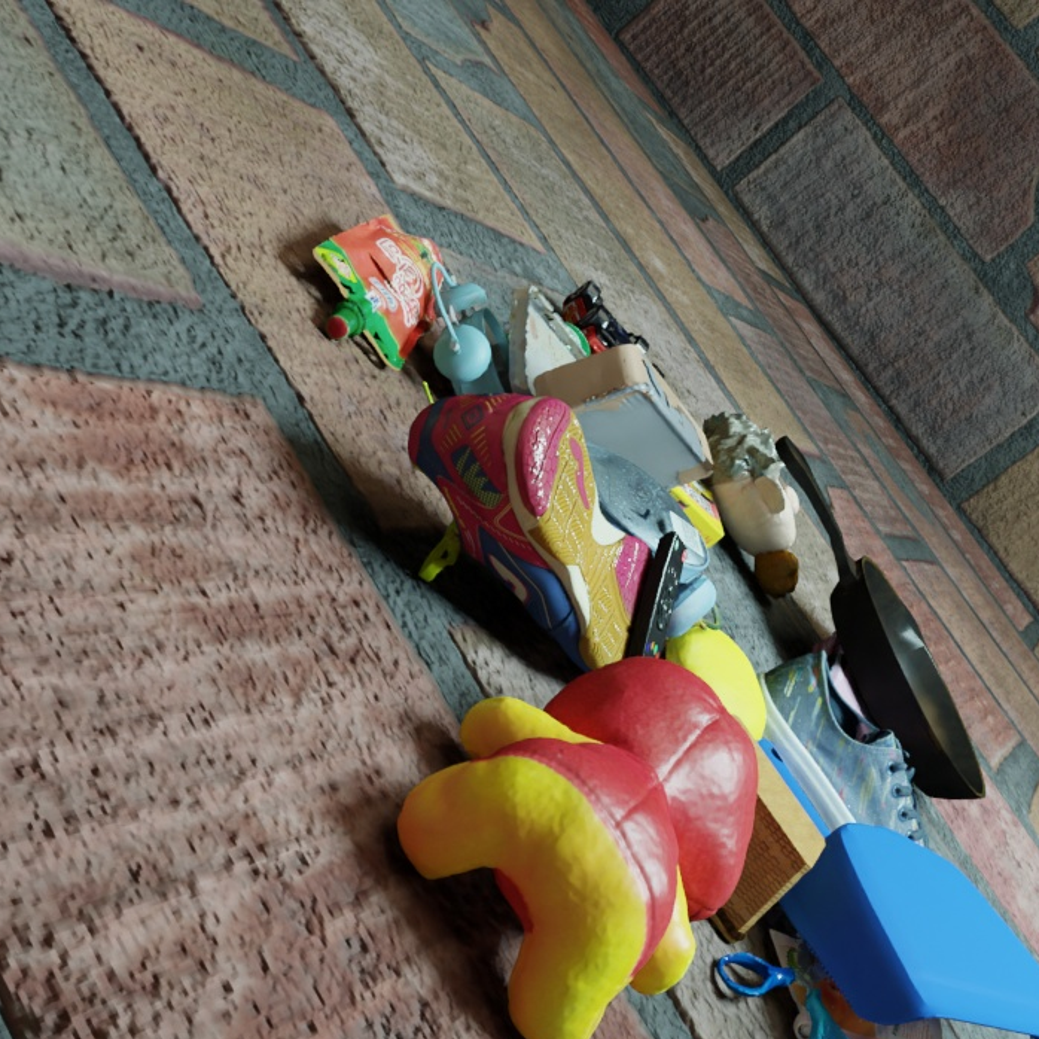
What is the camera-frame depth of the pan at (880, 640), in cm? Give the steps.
Edges: (779, 438), (960, 798)
Physical size across the line of sight ≈ 34.4 cm
Size in the image = √((960 - 779)² + (798 - 438)²) = 403 px
Focal length ≈ 1370 px
Depth = focal length × physical size / size in the image = 1370 × 34.4 / 403 = 116.9 cm
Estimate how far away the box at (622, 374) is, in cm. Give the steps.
Edges: (509, 334), (708, 448)
Physical size across the line of sight ≈ 15.8 cm
Size in the image = √((708 - 509)² + (448 - 334)²) = 229 px
Depth = focal length × physical size / size in the image = 1370 × 15.8 / 229 = 94.5 cm
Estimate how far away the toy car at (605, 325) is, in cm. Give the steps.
Edges: (583, 283), (647, 353)
Physical size across the line of sight ≈ 8.1 cm
Size in the image = √((647 - 583)² + (353 - 283)²) = 95 px
Depth = focal length × physical size / size in the image = 1370 × 8.1 / 95 = 116.8 cm
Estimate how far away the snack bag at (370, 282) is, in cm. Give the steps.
Edges: (389, 215), (389, 367)
Physical size across the line of sight ≈ 9.5 cm
Size in the image = 367 - 215 = 152 px
Depth = focal length × physical size / size in the image = 1370 × 9.5 / 152 = 85.6 cm
